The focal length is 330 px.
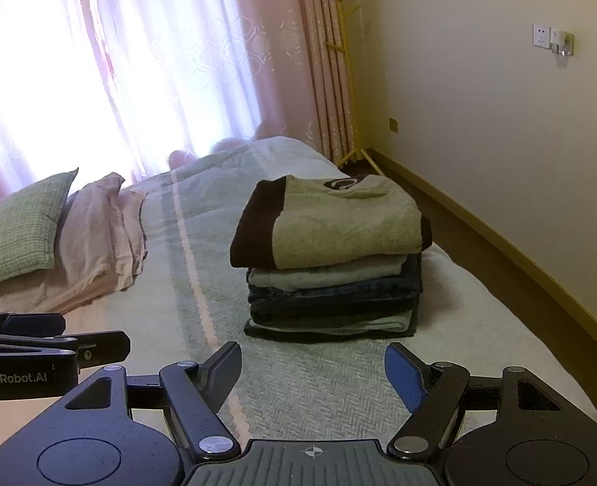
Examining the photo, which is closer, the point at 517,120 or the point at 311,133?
the point at 517,120

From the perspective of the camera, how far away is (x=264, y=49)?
5.364 feet

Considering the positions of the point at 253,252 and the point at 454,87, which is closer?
the point at 253,252

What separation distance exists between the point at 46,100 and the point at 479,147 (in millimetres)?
2313

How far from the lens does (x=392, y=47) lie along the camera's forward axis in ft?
5.672

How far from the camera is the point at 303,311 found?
1.832ft

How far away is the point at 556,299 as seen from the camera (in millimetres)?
1253

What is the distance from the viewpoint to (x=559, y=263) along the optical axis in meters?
1.198

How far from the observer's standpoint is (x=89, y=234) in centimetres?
87.5

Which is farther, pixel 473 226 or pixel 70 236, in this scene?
pixel 473 226

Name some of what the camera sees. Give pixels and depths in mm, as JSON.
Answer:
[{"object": "grey-tan garment", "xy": [345, 224], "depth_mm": 507}]

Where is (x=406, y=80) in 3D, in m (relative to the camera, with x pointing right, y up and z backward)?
(0.647, 1.000, -1.759)

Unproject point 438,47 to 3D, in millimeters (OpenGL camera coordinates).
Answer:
(729, 1051, -1412)

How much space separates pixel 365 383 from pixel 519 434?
1.768ft

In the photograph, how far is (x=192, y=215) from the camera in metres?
1.088

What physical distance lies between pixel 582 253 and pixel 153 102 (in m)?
2.253

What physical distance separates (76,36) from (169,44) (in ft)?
1.816

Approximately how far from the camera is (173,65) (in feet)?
5.014
